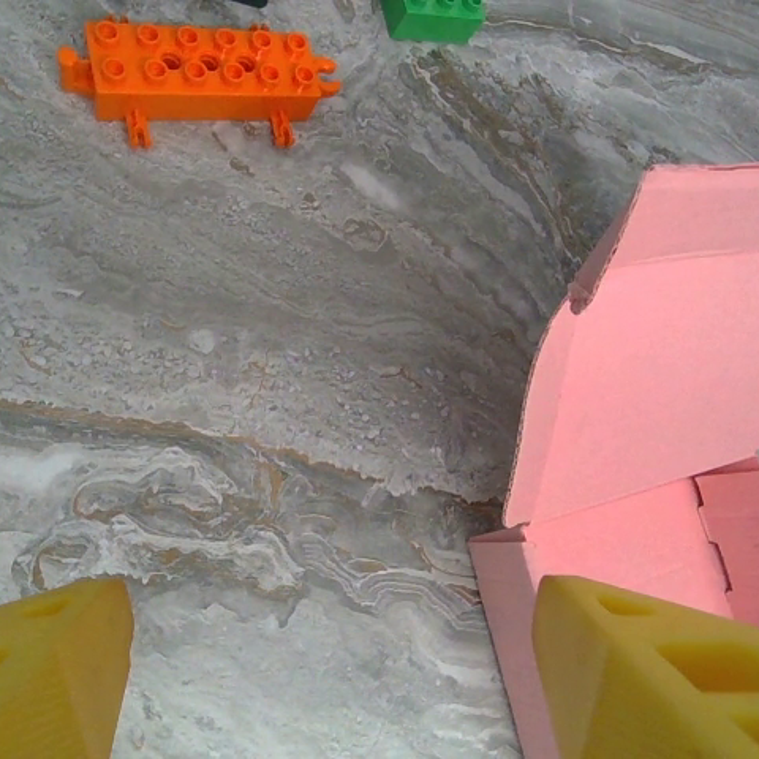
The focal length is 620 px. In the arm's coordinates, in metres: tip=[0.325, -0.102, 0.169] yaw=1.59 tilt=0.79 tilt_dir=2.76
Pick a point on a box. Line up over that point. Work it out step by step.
Box: pixel (679, 364)
Spot straight below the gripper: (182, 575)
Offset right in the image ≈ 0.175 m
Offset up in the image ≈ 0.078 m
Image right, in the arm's axes = (cos(yaw), sin(yaw)) = (cos(1.59), sin(1.59)) = (-0.019, 1.000)
Image up, in the arm's axes = (-sin(yaw), cos(yaw)) = (-1.000, -0.019)
Move = offset right × image right + offset up × image up = 0.175 × (-0.019, 1.000) + 0.078 × (-1.000, -0.019) = (-0.081, 0.174) m
New position = tip + move = (0.325, -0.102) + (-0.081, 0.174) = (0.244, 0.072) m
Length of the move = √((-0.081)² + 0.174²) = 0.192 m
Already lined up (within 0.02 m)? 0.192 ≥ 0.02, so no
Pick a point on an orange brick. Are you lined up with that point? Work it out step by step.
Orange brick: pixel (144, 71)
Spot straight below the gripper: (182, 575)
Offset right in the image ≈ -0.029 m
Offset up in the image ≈ 0.192 m
Image right, in the arm's axes = (cos(yaw), sin(yaw)) = (cos(1.59), sin(1.59)) = (-0.019, 1.000)
Image up, in the arm's axes = (-sin(yaw), cos(yaw)) = (-1.000, -0.019)
Move = offset right × image right + offset up × image up = -0.029 × (-0.019, 1.000) + 0.192 × (-1.000, -0.019) = (-0.191, -0.033) m
New position = tip + move = (0.325, -0.102) + (-0.191, -0.033) = (0.134, -0.135) m
Length of the move = √((-0.191)² + (-0.033)²) = 0.194 m
Lined up (within 0.02 m)? 0.194 ≥ 0.02, so no
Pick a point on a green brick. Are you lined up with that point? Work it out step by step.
Green brick: pixel (438, 30)
Spot straight below the gripper: (182, 575)
Offset right in the image ≈ 0.114 m
Offset up in the image ≈ 0.270 m
Image right, in the arm's axes = (cos(yaw), sin(yaw)) = (cos(1.59), sin(1.59)) = (-0.019, 1.000)
Image up, in the arm's axes = (-sin(yaw), cos(yaw)) = (-1.000, -0.019)
Move = offset right × image right + offset up × image up = 0.114 × (-0.019, 1.000) + 0.270 × (-1.000, -0.019) = (-0.272, 0.109) m
New position = tip + move = (0.325, -0.102) + (-0.272, 0.109) = (0.053, 0.007) m
Length of the move = √((-0.272)² + 0.109²) = 0.293 m
Lined up (within 0.02 m)? 0.293 ≥ 0.02, so no
